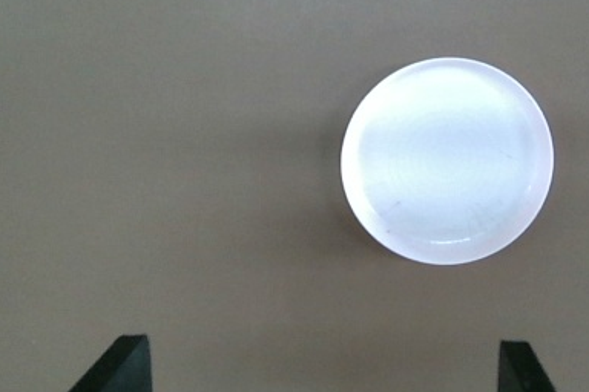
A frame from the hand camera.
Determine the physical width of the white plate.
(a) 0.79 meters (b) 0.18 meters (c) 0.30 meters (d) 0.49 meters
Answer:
(b)
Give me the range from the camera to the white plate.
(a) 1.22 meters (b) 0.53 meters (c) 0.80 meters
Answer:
(b)
